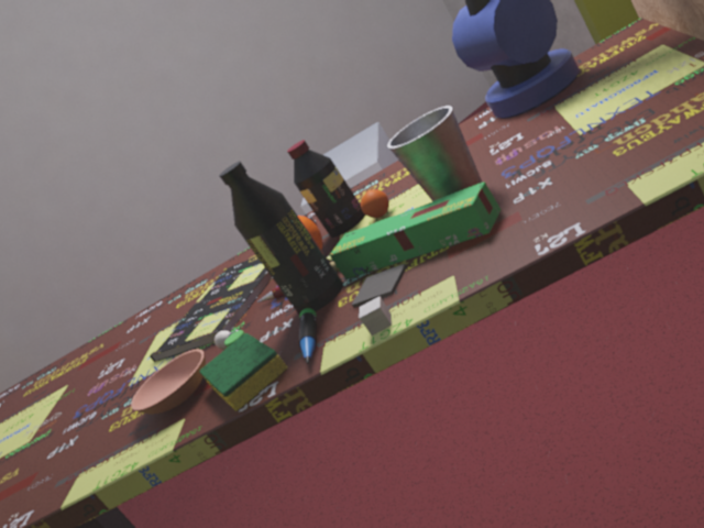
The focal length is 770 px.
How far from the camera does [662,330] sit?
1941 millimetres

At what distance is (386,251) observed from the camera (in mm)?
892

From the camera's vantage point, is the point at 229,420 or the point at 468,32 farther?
the point at 468,32

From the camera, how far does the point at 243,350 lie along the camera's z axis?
0.862 meters

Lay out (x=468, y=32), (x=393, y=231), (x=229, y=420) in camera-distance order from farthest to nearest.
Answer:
1. (x=468, y=32)
2. (x=393, y=231)
3. (x=229, y=420)

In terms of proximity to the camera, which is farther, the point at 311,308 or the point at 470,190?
the point at 311,308

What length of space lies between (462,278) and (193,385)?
344mm

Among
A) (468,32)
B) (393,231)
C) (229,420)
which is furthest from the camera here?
(468,32)

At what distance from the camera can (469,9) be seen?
1096 mm

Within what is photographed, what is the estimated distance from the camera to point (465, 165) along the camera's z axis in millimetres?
908

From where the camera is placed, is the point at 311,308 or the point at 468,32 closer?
the point at 311,308

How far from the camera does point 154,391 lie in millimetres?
955

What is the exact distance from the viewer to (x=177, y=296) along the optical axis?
1.342 metres

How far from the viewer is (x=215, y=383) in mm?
828

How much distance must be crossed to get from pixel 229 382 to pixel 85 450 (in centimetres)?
27.7

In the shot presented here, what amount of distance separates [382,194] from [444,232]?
230 millimetres

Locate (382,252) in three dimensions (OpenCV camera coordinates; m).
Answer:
(0.035, -0.013, 0.895)

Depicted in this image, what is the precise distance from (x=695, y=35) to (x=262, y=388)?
0.683 metres

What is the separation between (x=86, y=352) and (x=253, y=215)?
0.657 metres

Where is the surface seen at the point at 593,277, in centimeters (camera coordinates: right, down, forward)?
(72.8, 4.1, 233.2)

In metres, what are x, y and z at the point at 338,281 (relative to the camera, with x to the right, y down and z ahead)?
(-0.016, 0.020, 0.925)

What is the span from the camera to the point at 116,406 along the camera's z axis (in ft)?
3.396

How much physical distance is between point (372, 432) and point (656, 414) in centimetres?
86.8
